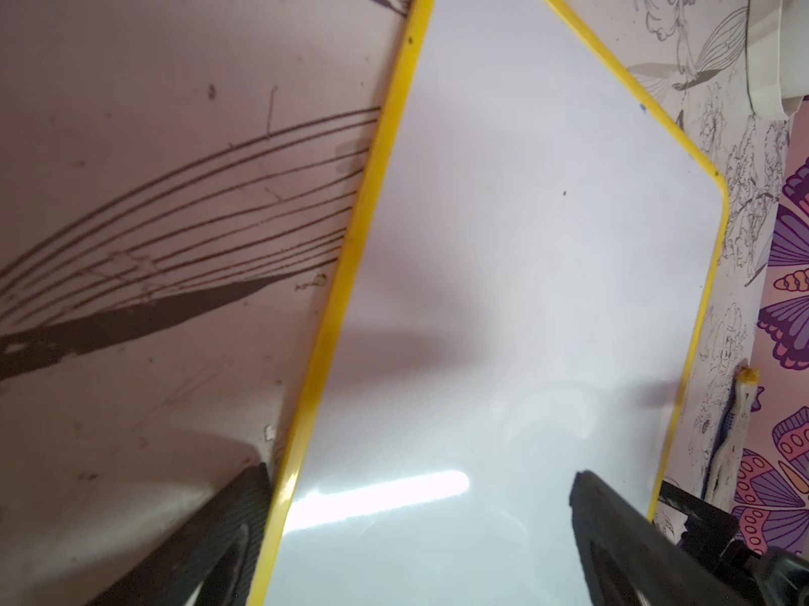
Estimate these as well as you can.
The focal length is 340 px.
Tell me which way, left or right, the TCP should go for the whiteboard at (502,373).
Going by the photo, right.
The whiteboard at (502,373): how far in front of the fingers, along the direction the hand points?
Estimated 4.6 centimeters.
